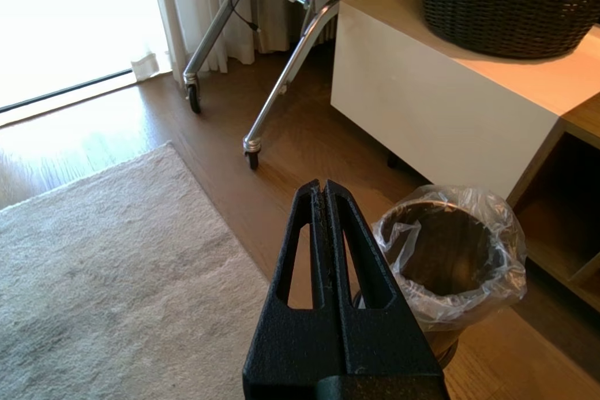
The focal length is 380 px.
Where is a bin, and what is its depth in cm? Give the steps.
Pixel: (447, 253)
Edges: (423, 186), (490, 314)
Apparent span = √((490 - 423)² + (314 - 186)²) = 144 px
True span ≈ 23.8 cm
Distance from the camera = focal length · true span / apparent span = 380 · 23.8 / 144 = 62.8 cm
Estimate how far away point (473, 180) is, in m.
0.831
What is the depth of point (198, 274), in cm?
91.0
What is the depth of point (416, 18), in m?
0.855
